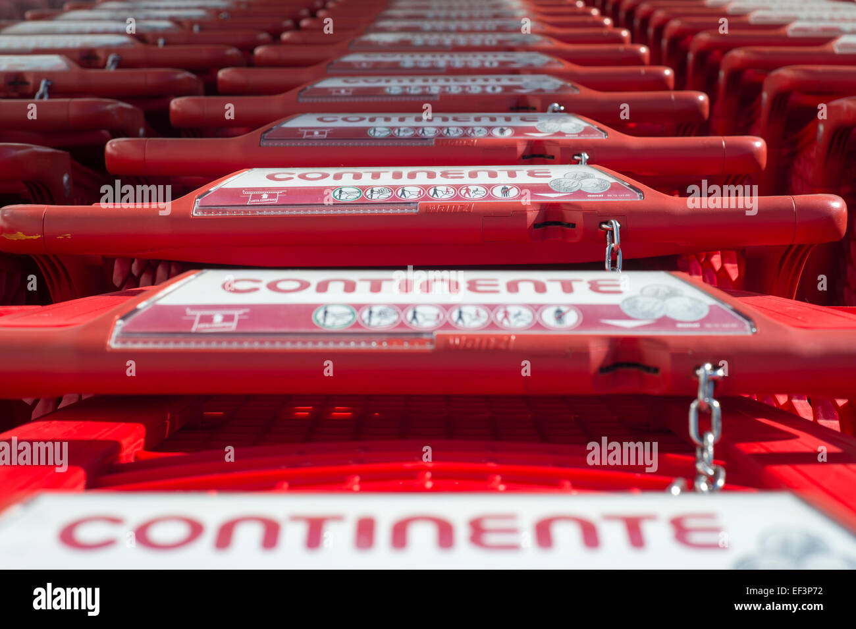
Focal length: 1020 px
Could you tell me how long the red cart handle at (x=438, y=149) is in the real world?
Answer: Around 23.9 in long.
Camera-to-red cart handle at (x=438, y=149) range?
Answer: 36.8 in from the camera.
